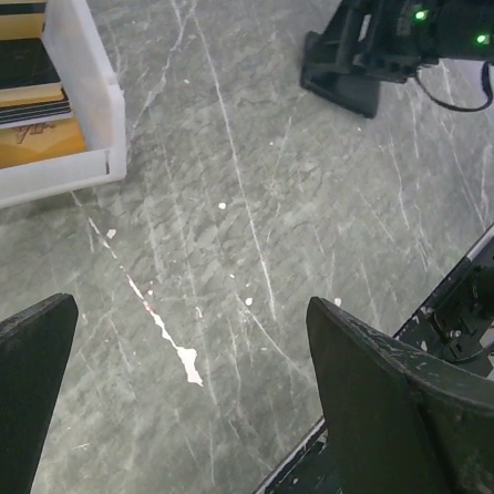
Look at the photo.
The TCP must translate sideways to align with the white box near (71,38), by 110 millimeters to the left.
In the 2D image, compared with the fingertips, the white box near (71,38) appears higher.
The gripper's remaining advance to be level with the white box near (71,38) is 259 millimeters.
